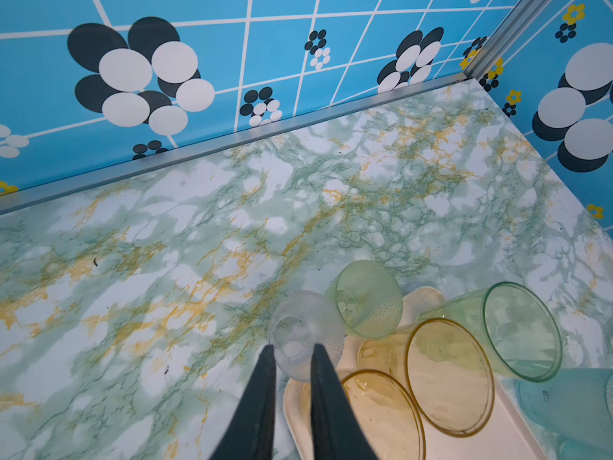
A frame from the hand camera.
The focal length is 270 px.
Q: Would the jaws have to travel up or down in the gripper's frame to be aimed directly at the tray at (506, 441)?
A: Down.
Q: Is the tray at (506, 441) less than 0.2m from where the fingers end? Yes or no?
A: No.
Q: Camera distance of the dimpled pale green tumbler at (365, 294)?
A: 0.301m.
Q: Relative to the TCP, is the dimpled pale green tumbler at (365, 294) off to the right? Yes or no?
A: Yes.
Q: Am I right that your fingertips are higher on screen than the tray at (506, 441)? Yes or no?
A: Yes.
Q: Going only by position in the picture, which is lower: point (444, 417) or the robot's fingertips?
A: Point (444, 417).
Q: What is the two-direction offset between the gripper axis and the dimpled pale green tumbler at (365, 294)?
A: 0.086m right; 0.131m down.
